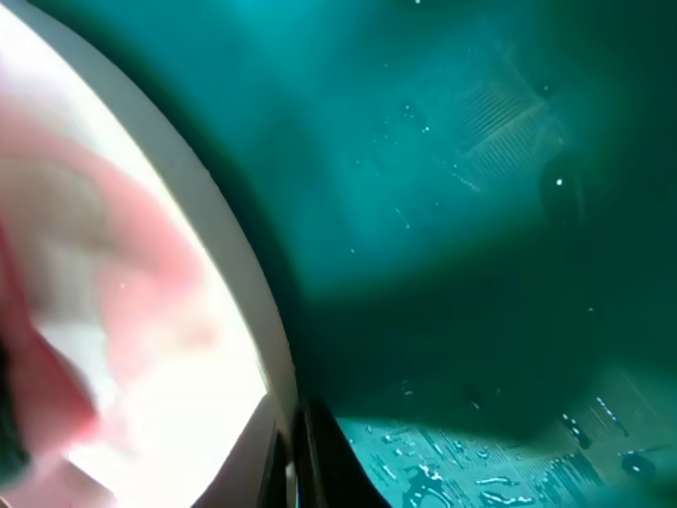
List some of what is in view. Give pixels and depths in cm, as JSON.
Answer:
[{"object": "plate", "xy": [126, 212], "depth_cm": 9.6}, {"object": "sponge", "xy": [28, 332], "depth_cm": 12.7}, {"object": "wet tray floor", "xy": [480, 212], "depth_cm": 7.4}]

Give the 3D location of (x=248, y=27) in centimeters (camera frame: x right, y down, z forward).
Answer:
(-1.5, -3.9, 7.7)

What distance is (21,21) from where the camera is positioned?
86 millimetres

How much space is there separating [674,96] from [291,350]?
0.076 meters

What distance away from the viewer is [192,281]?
95 mm

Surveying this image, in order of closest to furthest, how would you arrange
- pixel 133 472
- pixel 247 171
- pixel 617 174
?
pixel 617 174, pixel 247 171, pixel 133 472

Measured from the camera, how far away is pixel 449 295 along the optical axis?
0.081 m

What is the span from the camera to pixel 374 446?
0.331 ft

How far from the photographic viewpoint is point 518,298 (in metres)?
0.077

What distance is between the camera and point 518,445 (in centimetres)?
8.7

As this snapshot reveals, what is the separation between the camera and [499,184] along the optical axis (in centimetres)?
7.1

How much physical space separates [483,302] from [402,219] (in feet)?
0.063

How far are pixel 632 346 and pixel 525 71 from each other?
0.044 m

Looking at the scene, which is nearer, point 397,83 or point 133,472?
point 397,83

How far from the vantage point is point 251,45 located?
0.078 metres

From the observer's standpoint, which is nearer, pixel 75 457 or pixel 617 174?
pixel 617 174

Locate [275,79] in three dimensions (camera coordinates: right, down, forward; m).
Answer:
(-0.011, -0.030, 0.079)

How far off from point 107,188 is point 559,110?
0.281 feet
